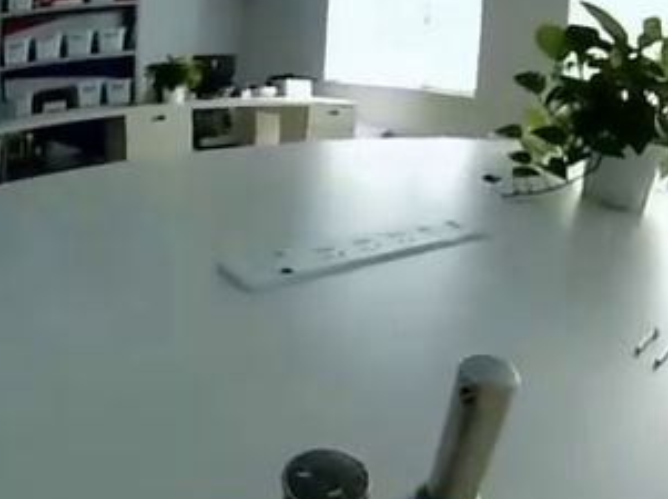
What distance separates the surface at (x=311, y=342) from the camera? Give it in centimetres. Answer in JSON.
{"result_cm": 26.4}
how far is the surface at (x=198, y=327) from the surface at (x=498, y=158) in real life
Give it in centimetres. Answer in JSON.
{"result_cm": 96.6}
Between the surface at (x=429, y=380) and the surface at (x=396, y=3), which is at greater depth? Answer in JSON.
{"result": "surface at (x=396, y=3)"}
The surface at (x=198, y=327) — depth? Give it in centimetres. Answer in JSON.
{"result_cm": 27.2}
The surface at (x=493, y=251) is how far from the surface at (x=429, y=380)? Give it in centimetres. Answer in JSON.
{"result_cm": 23.3}
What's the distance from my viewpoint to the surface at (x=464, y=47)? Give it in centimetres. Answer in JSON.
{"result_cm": 305.8}
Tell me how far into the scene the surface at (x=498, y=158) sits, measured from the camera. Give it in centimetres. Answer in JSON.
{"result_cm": 107.0}
